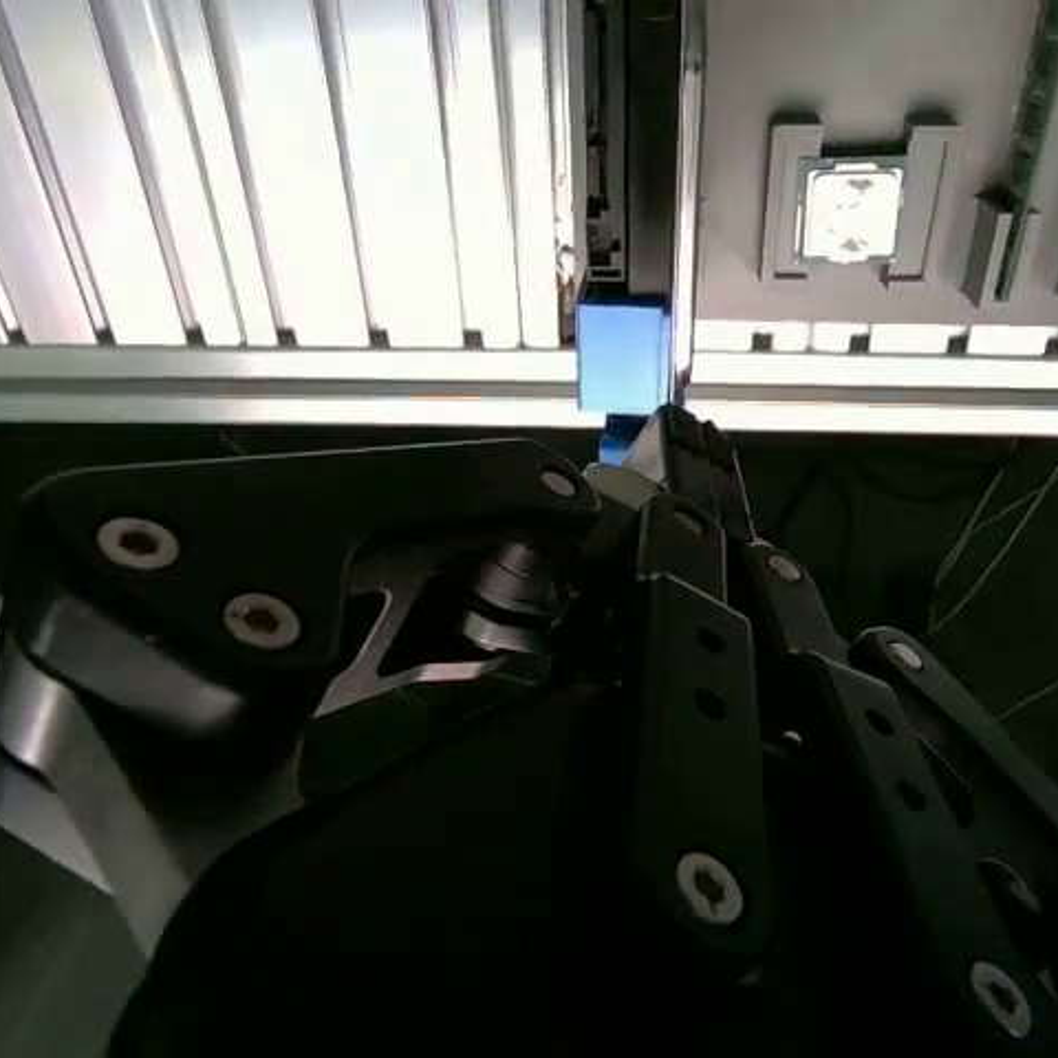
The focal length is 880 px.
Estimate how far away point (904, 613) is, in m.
1.488
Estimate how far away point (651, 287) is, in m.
0.190
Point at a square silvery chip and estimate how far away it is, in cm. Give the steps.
Location: (849, 197)
Endpoints: (844, 264), (856, 161)
Size in pixels = sqrt((856 - 844)^2 + (264 - 161)^2) = 104 px
True size ≈ 3.5 cm
Depth = focal length * true size / size in pixels = 880 * 3.5 / 104 = 29.6 cm
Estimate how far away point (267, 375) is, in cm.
37.8
